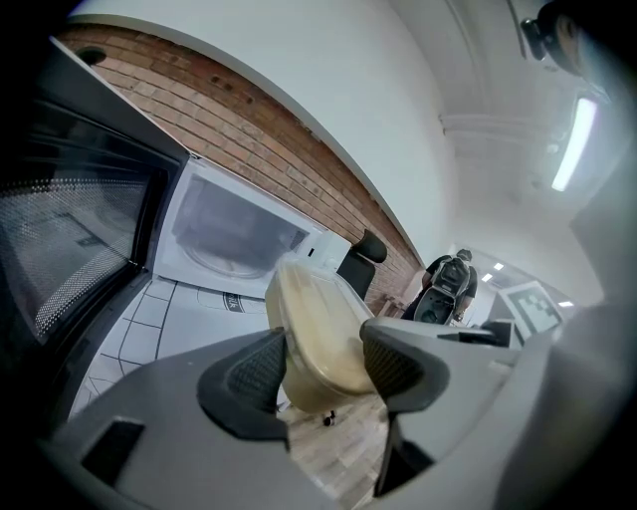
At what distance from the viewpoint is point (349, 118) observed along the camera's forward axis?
1.969ft

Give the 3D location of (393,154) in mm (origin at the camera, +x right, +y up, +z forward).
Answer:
(504, 682, 861)

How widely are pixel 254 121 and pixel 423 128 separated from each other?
54.72 inches

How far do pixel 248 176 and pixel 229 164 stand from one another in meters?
0.100

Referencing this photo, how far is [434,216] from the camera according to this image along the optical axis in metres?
1.632

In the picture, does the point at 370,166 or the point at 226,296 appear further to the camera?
the point at 370,166

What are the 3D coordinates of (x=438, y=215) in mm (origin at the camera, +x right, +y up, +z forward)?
(1609, 527, 1706)

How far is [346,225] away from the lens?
1.051 metres

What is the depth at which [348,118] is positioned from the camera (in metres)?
0.598

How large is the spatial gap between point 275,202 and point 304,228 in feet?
0.309

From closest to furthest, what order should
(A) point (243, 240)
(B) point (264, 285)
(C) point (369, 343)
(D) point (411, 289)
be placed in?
(C) point (369, 343), (B) point (264, 285), (A) point (243, 240), (D) point (411, 289)

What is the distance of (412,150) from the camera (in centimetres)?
95.9

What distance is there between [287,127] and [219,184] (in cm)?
61.7

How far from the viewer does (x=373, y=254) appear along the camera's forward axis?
3.441ft

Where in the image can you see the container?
(317, 337)

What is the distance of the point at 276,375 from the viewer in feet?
0.245

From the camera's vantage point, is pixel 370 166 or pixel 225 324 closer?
pixel 225 324

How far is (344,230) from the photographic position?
1.059 meters
